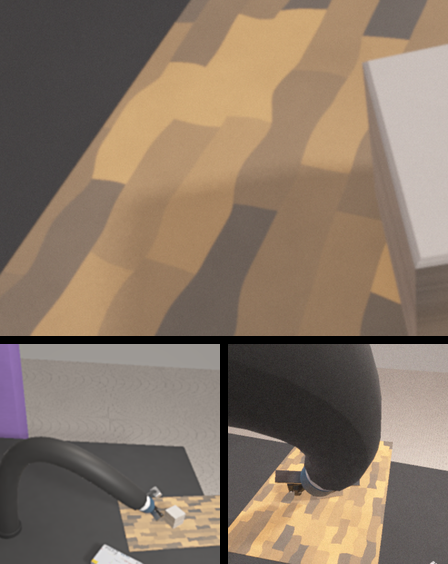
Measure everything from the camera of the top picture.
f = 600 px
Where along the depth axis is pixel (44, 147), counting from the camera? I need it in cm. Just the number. 23.3
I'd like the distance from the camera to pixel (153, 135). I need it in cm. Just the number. 22.1
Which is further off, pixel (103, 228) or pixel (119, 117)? pixel (119, 117)
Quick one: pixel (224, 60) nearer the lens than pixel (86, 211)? No
